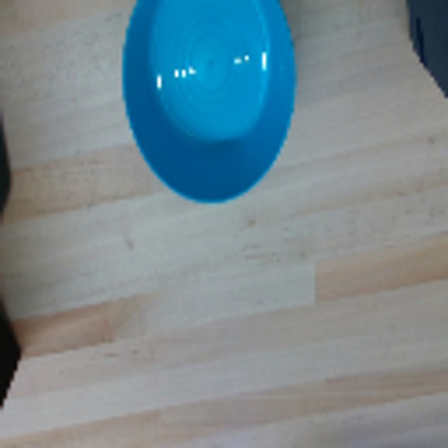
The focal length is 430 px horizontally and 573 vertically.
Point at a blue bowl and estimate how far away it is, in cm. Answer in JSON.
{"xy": [211, 85], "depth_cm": 33.2}
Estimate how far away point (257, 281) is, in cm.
39.6
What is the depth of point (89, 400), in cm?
44.5
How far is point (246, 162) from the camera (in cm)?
33.2
